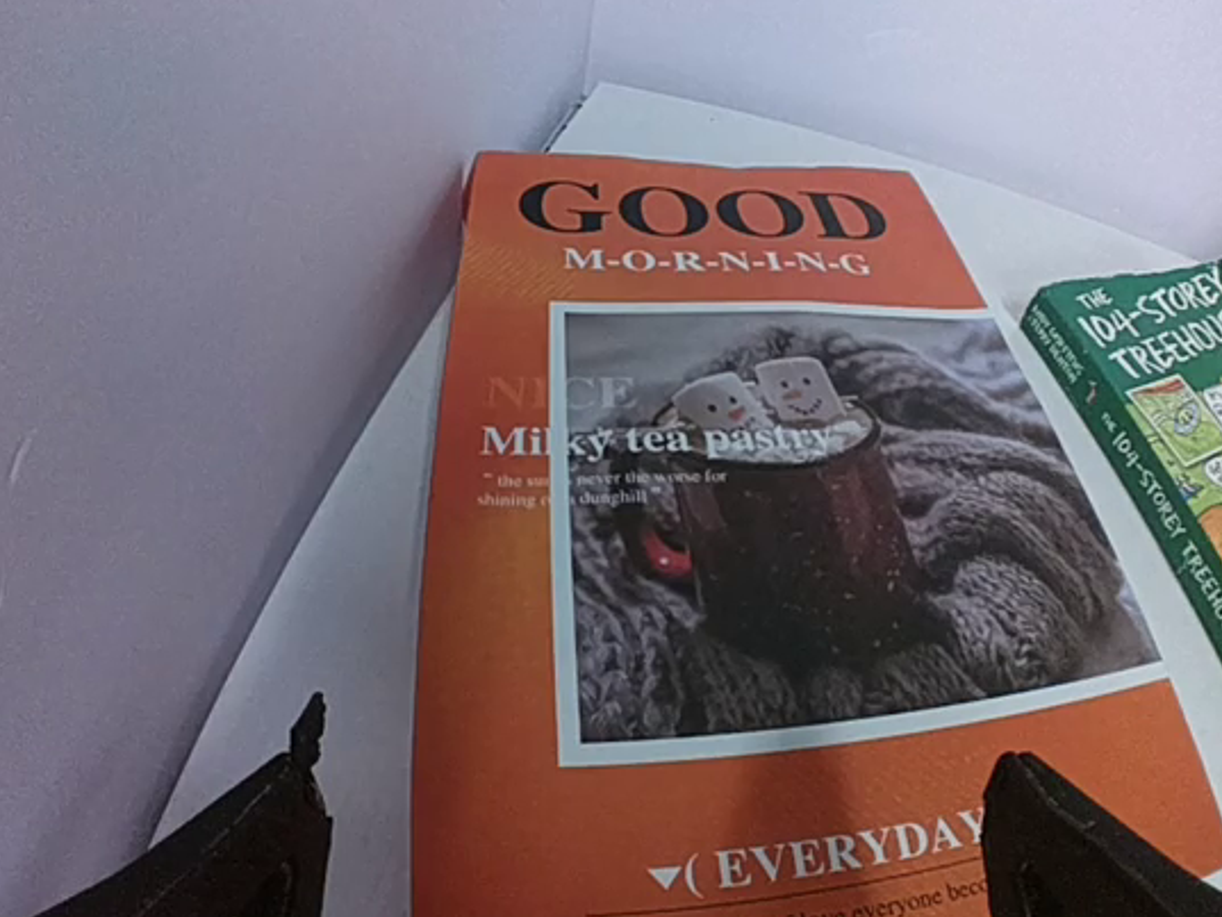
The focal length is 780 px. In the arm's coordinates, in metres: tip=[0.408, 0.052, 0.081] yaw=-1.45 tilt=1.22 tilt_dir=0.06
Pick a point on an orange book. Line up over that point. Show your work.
Orange book: at (729, 560)
Where the gripper would land: (625, 865)
Error right in the picture ≈ 0.021 m
Error up in the picture ≈ 0.068 m
Picture right, in the arm's axes = (cos(yaw), sin(yaw)) = (cos(-1.45), sin(-1.45)) = (0.121, -0.993)
Picture up, in the arm's axes = (-sin(yaw), cos(yaw)) = (0.993, 0.121)
Move = error right × picture right + error up × picture up = 0.021 × (0.121, -0.993) + 0.068 × (0.993, 0.121) = (0.070, -0.013) m
Target = tip + move = (0.408, 0.052) + (0.070, -0.013) = (0.478, 0.039) m
Length of the move = √(0.070² + (-0.013)²) = 0.071 m
Lined up to begin with (within 0.02 m)? 0.071 ≥ 0.02, so no
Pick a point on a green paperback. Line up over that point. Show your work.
Green paperback: at (1218, 469)
Where the gripper would land: (625, 865)
Error right in the picture ≈ 0.220 m
Error up in the picture ≈ 0.124 m
Picture right, in the arm's axes = (cos(yaw), sin(yaw)) = (cos(-1.45), sin(-1.45)) = (0.121, -0.993)
Picture up, in the arm's axes = (-sin(yaw), cos(yaw)) = (0.993, 0.121)
Move = error right × picture right + error up × picture up = 0.220 × (0.121, -0.993) + 0.124 × (0.993, 0.121) = (0.150, -0.203) m
Target = tip + move = (0.408, 0.052) + (0.150, -0.203) = (0.558, -0.151) m
Length of the move = √(0.150² + (-0.203)²) = 0.252 m
Lined up to begin with (within 0.02 m)? 0.252 ≥ 0.02, so no
